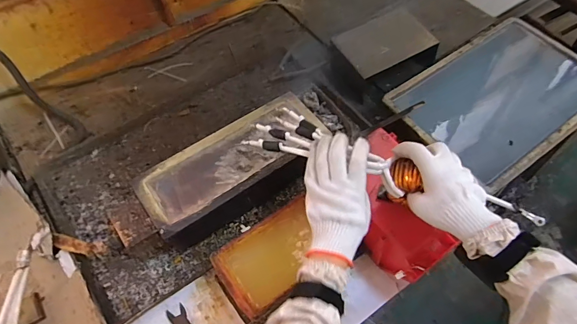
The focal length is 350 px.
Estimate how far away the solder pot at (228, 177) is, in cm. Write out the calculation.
Edges: (147, 215), (316, 115)
Actual size ≈ 36.9 cm
Size in pixels = sqrt((316 - 147)^2 + (215 - 115)^2) = 196 px
Depth = focal length * actual size / size in pixels = 350 * 36.9 / 196 = 65.9 cm
